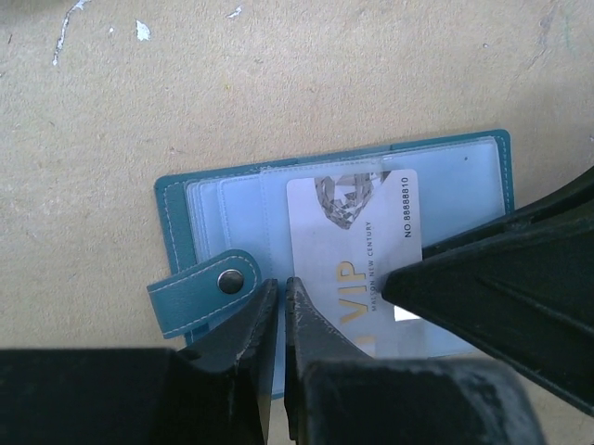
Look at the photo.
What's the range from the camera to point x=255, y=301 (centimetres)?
11.3cm

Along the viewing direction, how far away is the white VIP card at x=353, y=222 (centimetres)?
15.1cm

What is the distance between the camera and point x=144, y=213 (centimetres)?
14.3cm

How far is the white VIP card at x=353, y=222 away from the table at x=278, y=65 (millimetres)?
73mm

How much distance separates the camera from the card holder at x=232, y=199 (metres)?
0.145m

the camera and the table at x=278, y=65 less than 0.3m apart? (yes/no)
yes

